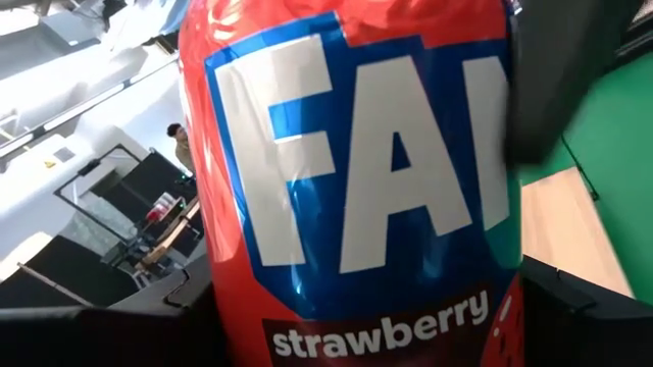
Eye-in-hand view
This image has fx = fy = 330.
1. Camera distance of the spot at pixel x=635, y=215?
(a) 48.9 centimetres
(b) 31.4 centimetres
b
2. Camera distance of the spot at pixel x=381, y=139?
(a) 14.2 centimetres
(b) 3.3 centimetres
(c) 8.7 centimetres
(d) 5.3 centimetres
d
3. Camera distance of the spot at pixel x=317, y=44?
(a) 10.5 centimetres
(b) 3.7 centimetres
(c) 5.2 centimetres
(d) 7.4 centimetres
c
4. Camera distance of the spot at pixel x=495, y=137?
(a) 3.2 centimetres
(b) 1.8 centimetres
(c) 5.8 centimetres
c
